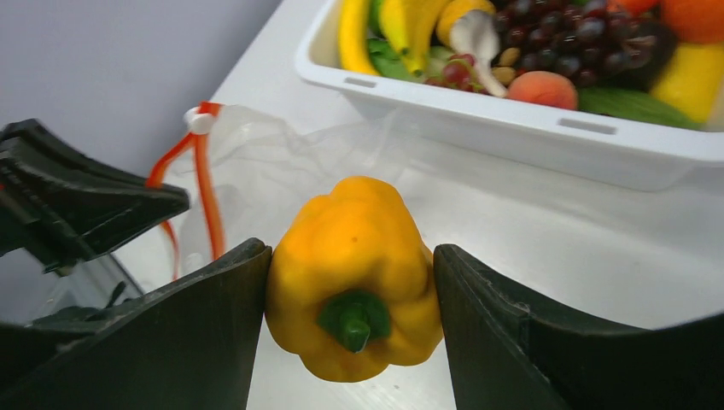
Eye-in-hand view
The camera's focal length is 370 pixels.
From the camera's viewpoint, the farther of the spot at pixel [557, 349] and the spot at pixel [326, 345] is the spot at pixel [326, 345].
From where the picture was taken, the spot at pixel [96, 273] is about 0.643 m away.
distance from the spot at pixel [534, 389] to the spot at pixel [43, 295] is roughly 0.893 m
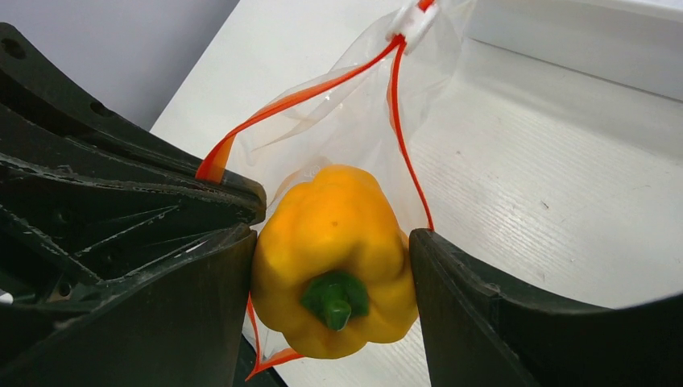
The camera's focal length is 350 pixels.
From the camera's viewpoint, the farther of the spot at pixel [54, 169] and the spot at pixel [647, 122] is the spot at pixel [647, 122].
From where the picture was taken, the spot at pixel [366, 116] is about 0.393 m away.
distance from the spot at pixel [655, 247] to the spot at pixel [366, 116] is roughly 0.279 m
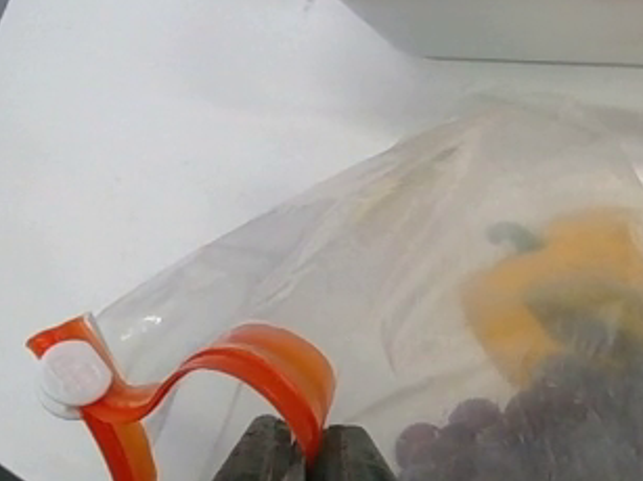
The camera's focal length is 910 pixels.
From the camera's viewpoint, the farther of the spot at pixel [304, 5] and the spot at pixel [610, 419] is the spot at pixel [304, 5].
From where the picture was taken, the spot at pixel [530, 149] is about 0.409 m away.
distance from the spot at pixel [273, 350] to the spot at pixel [61, 191] is roughly 0.462 m
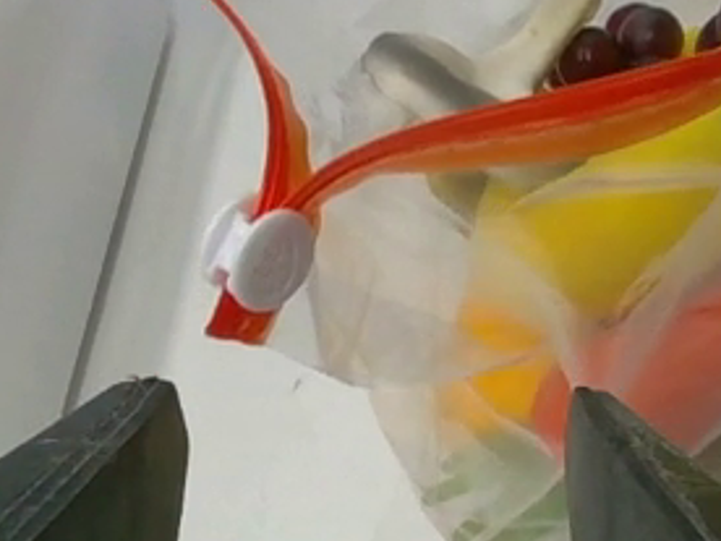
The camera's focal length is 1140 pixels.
From the camera's viewpoint, the farther of the spot at pixel [116, 534] and the spot at pixel [714, 382] is the spot at pixel [714, 382].
From where the picture was taken, the spot at pixel [16, 262] is about 0.490 m away.
distance from the spot at pixel [714, 382] to the spot at pixel [706, 338] is roughly 0.019 m
